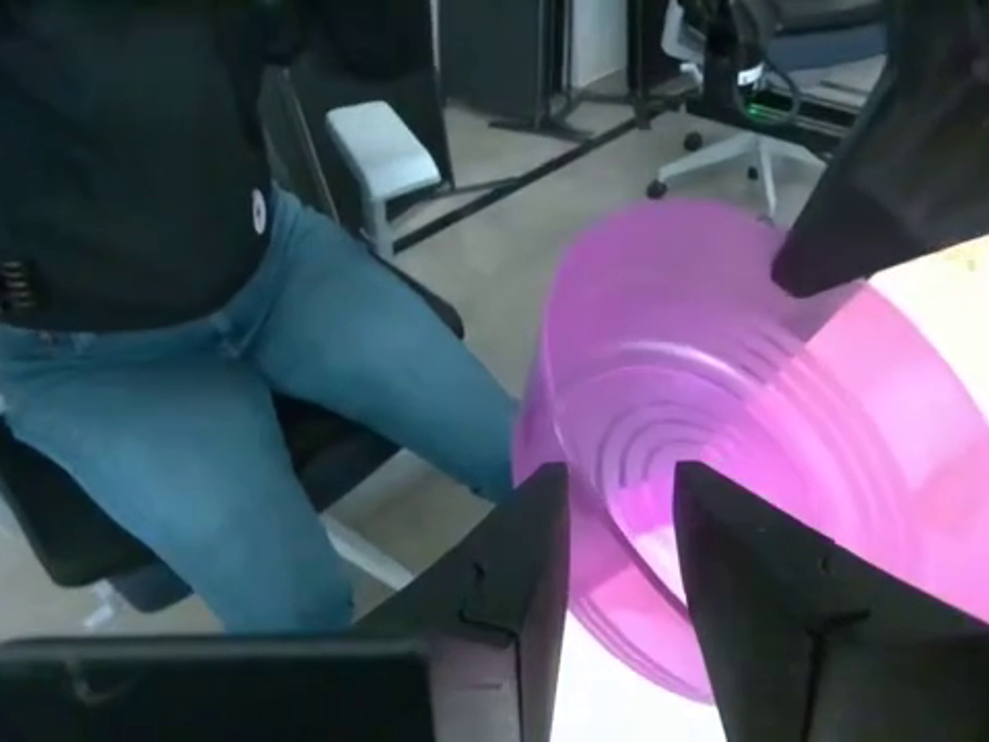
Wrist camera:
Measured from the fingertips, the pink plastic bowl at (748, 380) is 4 inches away.
